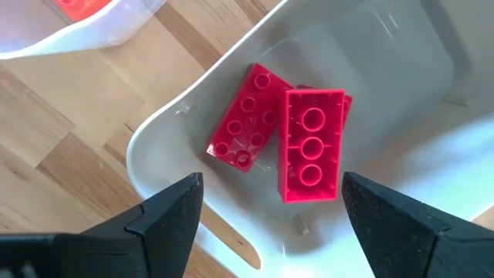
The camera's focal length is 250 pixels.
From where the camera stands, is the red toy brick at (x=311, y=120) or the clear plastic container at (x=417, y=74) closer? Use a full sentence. Out of the red toy brick at (x=311, y=120) and the clear plastic container at (x=417, y=74), closest to the camera is the red toy brick.
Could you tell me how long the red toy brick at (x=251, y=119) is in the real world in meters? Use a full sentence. End to end, the red toy brick at (x=251, y=119) spans about 0.06 meters.
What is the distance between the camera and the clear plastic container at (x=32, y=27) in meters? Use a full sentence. The range from the camera to the clear plastic container at (x=32, y=27) is 0.15 meters.
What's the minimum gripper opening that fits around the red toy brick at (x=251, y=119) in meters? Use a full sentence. The width across the red toy brick at (x=251, y=119) works out to 0.03 meters.
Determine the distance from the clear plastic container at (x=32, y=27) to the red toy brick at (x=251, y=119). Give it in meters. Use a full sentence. The distance from the clear plastic container at (x=32, y=27) to the red toy brick at (x=251, y=119) is 0.15 meters.
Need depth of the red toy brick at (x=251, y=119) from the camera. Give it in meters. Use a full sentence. The photo places the red toy brick at (x=251, y=119) at a depth of 0.16 meters.
